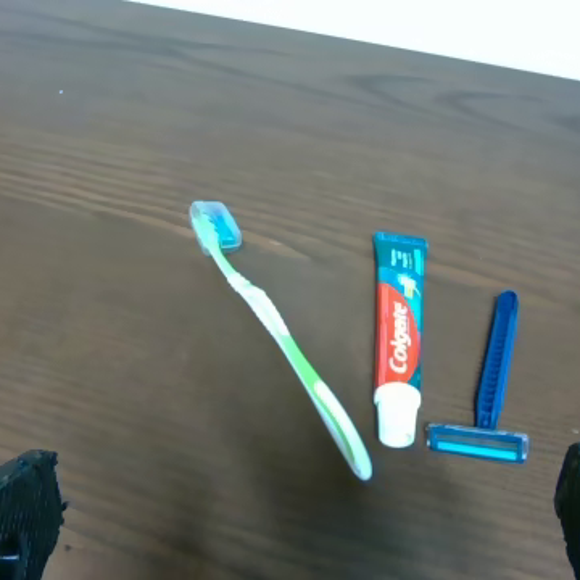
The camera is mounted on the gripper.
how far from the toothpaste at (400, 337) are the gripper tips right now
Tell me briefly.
17.6 cm.
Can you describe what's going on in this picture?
A green and white toothbrush with a clear cover on its head, a small tube of Colgate toothpaste and a blue razor are laid out on a dark wood-grain surface. Black gripper tips show at the lower left and right edges, and a bright white area is visible at the top.
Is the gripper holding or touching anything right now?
No, it isn't holding or touching anything.
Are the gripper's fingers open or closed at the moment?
The gripper is open, with its fingers spread wide apart.
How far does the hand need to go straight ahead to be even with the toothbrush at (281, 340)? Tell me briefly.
The toothbrush at (281, 340): 16.2 cm.
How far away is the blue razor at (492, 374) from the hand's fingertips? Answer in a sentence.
The gap is 20.1 cm.
